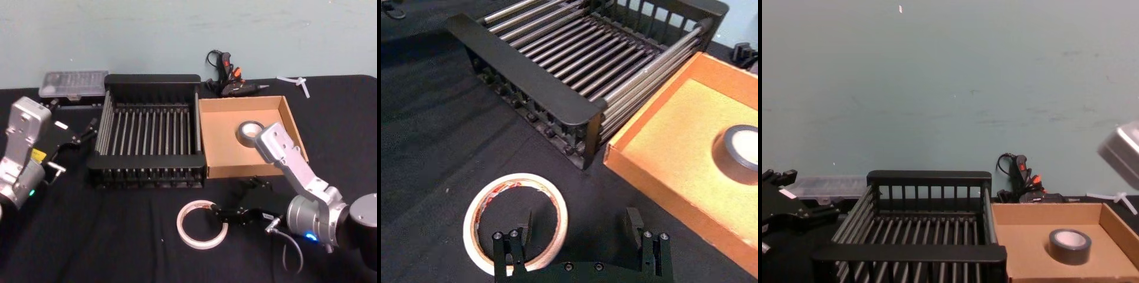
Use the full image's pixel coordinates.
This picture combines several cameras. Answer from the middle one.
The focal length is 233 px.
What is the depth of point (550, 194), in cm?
22.6
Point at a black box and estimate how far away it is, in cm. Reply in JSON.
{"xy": [528, 83], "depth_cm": 19.7}
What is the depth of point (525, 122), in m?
0.288
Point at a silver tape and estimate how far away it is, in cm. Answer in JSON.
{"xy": [741, 153], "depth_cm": 22.6}
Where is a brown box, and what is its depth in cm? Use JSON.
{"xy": [676, 132], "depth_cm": 27.3}
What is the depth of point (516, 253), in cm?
14.5
